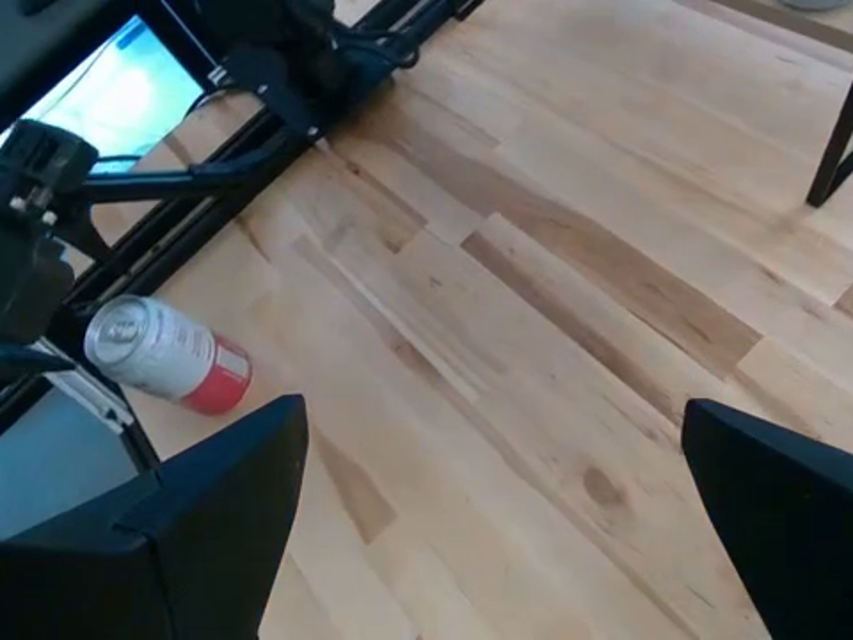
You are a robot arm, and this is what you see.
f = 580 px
Lining my fingers up with the canned beverage at (153,349) takes a sideways move of 224 millimeters to the left.
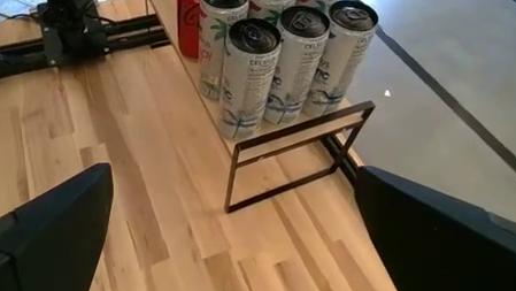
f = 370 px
Lining my fingers up with the canned beverage at (353,15) takes a sideways move of 150 millimeters to the right.
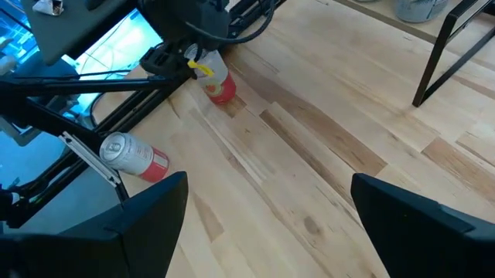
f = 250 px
Lining my fingers up with the can at (128,154) takes a sideways move of 224 millimeters to the left.
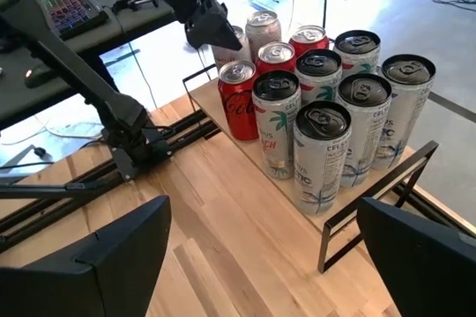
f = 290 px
Lining my fingers up with the red can at (237,71) takes a sideways move of 22 millimeters to the left.
